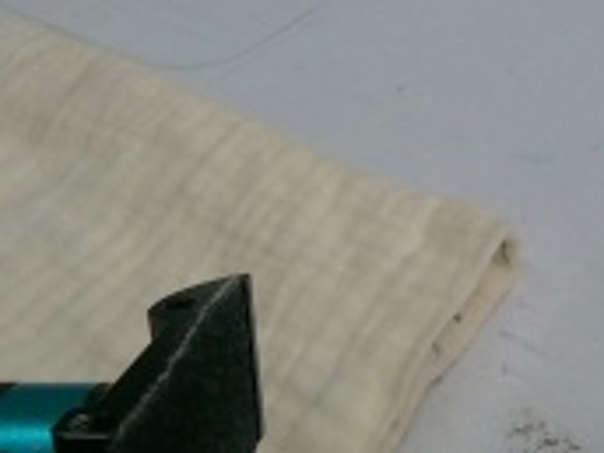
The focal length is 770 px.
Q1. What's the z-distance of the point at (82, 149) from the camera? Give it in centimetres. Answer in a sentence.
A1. The point at (82, 149) sits about 25.6cm away.

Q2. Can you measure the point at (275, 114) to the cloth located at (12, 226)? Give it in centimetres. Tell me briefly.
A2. Roughly 8.6cm in a straight line.

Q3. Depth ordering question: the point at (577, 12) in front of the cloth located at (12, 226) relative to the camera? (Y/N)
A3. N.

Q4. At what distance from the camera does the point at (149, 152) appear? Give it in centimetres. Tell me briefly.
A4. 24.8cm or so.

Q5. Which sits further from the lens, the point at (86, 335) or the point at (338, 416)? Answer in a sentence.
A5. It would be the point at (86, 335).

